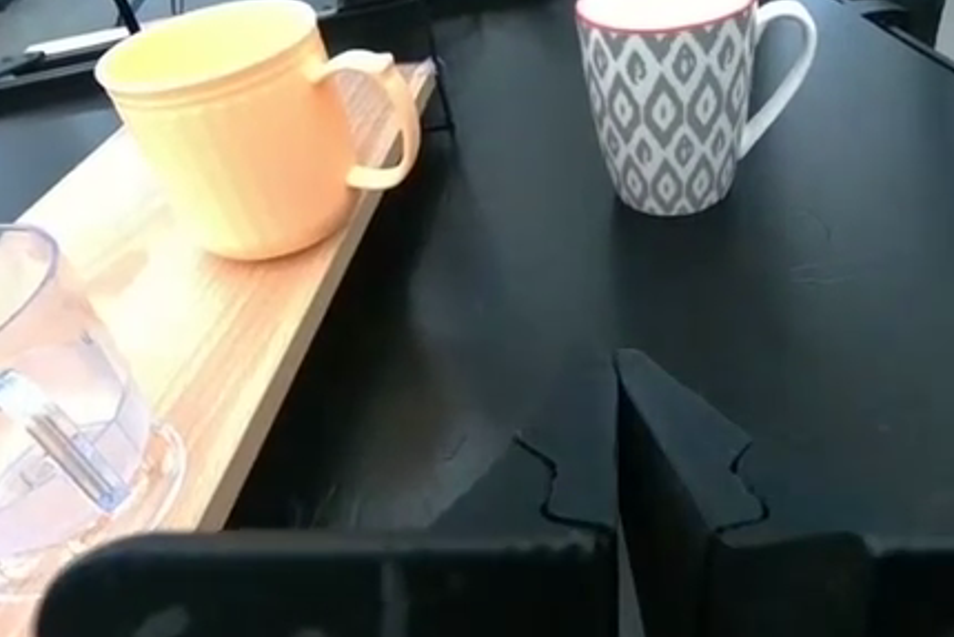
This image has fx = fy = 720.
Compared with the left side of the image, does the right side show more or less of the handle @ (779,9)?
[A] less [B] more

[B] more

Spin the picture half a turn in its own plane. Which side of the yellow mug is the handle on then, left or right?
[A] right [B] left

[B] left

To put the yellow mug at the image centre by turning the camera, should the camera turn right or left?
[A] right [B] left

[B] left

